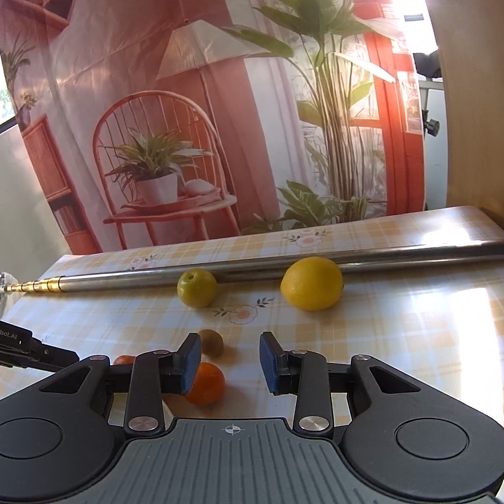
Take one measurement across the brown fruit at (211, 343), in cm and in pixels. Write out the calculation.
Actual size: about 2.8 cm
Edge pixels: (210, 329), (214, 358)
Size in pixels = sqrt((214 - 210)^2 + (358 - 329)^2) = 29 px
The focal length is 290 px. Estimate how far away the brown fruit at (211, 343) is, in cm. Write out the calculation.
Distance from the camera = focal length * actual size / size in pixels = 290 * 2.8 / 29 = 28.0 cm
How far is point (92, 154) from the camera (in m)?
0.77
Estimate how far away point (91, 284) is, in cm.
43.8
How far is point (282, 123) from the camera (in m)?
0.60
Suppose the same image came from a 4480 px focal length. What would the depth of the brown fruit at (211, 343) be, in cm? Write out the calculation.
Distance from the camera = focal length * actual size / size in pixels = 4480 * 2.8 / 29 = 432.6 cm
